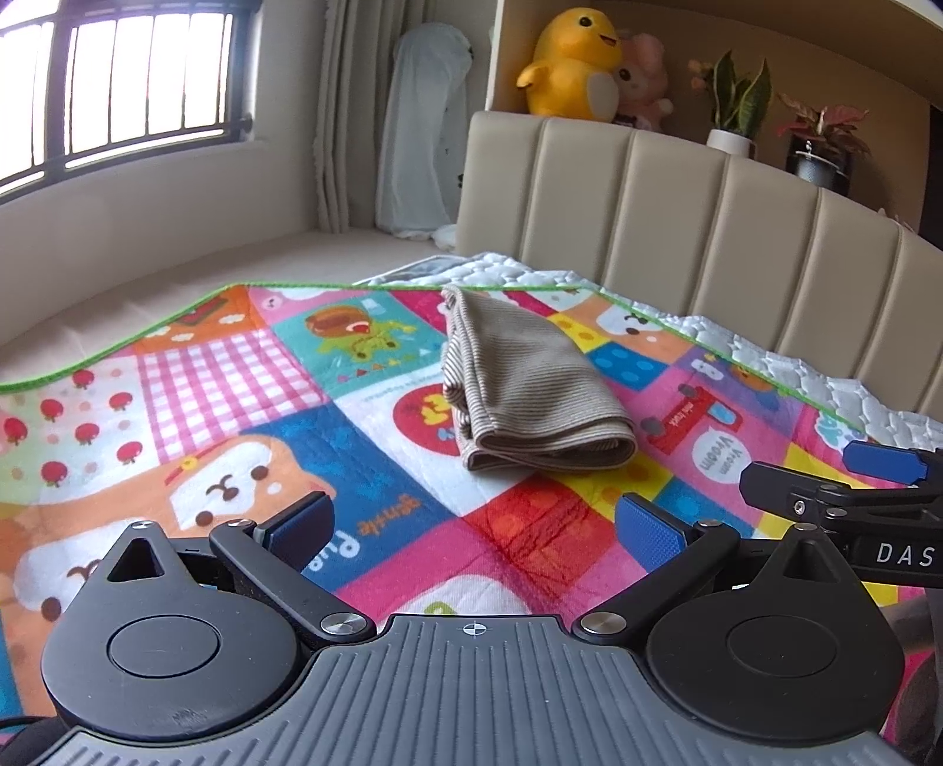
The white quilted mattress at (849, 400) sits 552 mm from the camera.
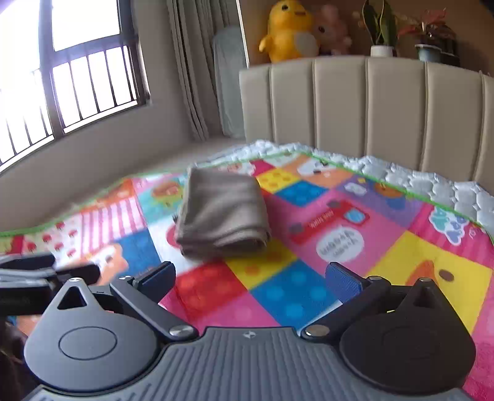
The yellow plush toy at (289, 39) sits 762 mm from the camera.
